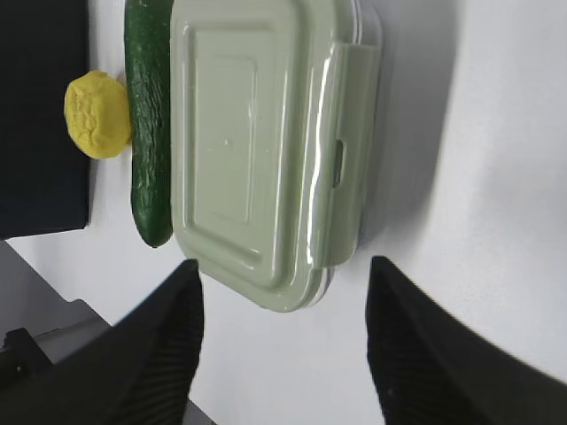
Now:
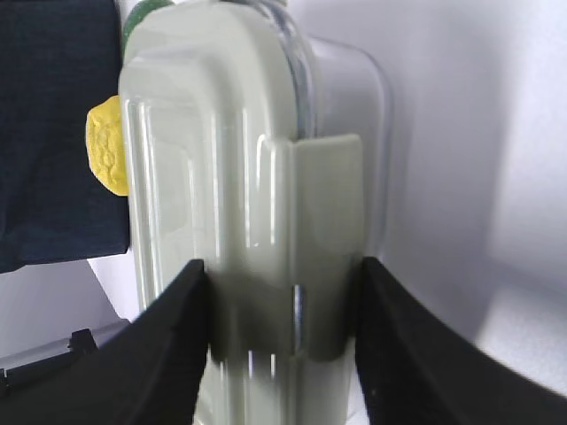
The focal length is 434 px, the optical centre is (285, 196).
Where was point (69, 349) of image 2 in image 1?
[5, 348]
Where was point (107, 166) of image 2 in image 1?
[89, 130]
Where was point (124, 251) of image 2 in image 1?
[82, 226]
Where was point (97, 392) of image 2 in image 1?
on the gripper
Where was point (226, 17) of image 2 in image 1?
out of view
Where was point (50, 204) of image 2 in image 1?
[18, 174]
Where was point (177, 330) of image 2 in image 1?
on the gripper
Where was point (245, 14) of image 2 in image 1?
out of view
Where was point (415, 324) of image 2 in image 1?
on the gripper
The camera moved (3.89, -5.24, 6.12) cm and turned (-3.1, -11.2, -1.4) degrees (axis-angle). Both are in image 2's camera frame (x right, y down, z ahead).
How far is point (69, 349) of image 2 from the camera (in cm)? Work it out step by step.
Match in image 1: (5, 348)
Lens distortion: small
Without the rotation = (5, 348) rotated by (3.1, 11.2, 1.4) degrees = (113, 304)
Disparity in y = 304 − 349 = -45 px
Pixels from centre = 304 − 196 = 108 px
Depth = (focal length × move down − pixels from centre × move ahead) / disparity = (434 × (-5.24) − 108 × 6.12) / (-45) = (-2274.16 − 660.96) / (-45) = -2935.12 / (-45) = 65.2 cm
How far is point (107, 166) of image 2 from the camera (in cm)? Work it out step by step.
Match in image 1: (89, 130)
Lens distortion: small
Without the rotation = (89, 130) rotated by (3.1, 11.2, 1.4) degrees = (184, 107)
Disparity in x = 184 − 107 = 77 px
Pixels from centre = 184 − 285 = -101 px
Depth = (focal length × move right − pixels from centre × move ahead) / disparity = (434 × 3.89 − (-101) × 6.12) / 77 = (1688.26 − (-618.12)) / 77 = 2306.38 / 77 = 30.0 cm
